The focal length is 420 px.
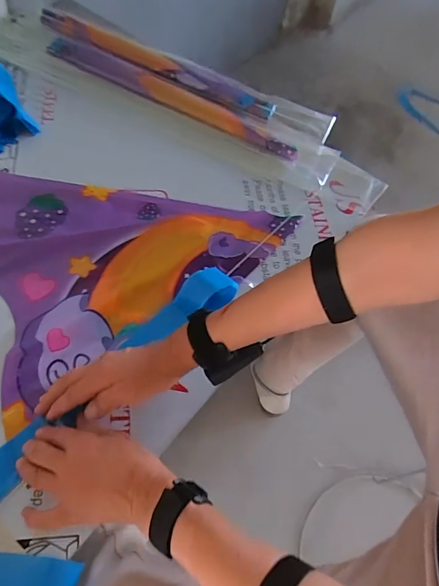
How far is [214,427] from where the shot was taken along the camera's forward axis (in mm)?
973

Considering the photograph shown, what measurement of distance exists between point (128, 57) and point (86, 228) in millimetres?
410

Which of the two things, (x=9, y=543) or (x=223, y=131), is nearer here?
(x=9, y=543)

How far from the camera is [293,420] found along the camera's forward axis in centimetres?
98.8

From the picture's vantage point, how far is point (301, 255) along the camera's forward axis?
63.4cm

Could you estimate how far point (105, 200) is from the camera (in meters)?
0.624

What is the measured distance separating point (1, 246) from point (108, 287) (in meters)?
0.160

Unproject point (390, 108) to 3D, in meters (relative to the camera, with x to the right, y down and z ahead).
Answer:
(0.572, -0.623, 1.517)

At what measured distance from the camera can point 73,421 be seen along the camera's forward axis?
0.440m

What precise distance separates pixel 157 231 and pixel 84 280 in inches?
4.89

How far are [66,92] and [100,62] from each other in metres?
0.094

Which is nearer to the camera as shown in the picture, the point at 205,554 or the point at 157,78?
the point at 205,554

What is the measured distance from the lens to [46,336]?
1.599 ft

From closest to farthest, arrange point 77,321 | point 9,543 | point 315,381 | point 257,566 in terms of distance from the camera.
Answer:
point 257,566
point 9,543
point 77,321
point 315,381

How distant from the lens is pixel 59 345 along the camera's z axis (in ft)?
1.612

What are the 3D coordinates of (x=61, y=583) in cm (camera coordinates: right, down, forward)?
(-15.6, 28.6, 38.9)

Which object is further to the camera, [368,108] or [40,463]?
[368,108]

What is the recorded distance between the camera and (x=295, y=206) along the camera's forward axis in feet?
2.202

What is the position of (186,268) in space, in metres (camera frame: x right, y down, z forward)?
(-0.047, -0.034, 0.589)

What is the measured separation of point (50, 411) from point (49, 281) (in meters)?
0.189

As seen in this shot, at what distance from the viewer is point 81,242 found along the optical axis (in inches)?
22.43

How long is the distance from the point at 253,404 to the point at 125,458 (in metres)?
0.623

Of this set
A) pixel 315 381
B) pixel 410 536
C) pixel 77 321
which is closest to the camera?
pixel 410 536
